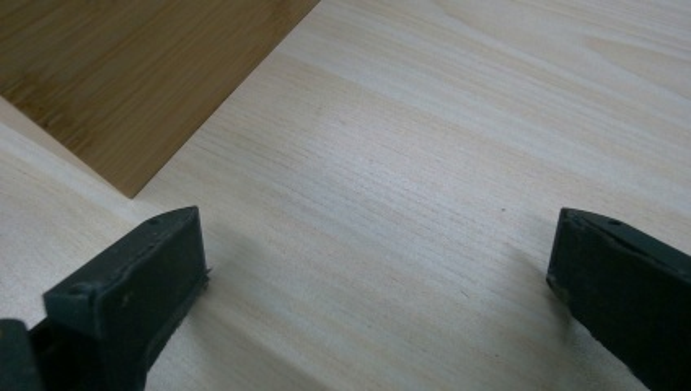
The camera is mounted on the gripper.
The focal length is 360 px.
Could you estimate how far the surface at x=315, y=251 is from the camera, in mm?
Maybe 100 millimetres.
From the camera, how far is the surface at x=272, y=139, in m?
I'd say 0.118 metres.
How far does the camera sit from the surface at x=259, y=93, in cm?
12.7 centimetres or so.
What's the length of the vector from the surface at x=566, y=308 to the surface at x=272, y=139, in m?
Looks like 0.099 metres.
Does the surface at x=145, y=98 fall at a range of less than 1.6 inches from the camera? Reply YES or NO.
NO
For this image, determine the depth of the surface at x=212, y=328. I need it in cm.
9.1 centimetres.
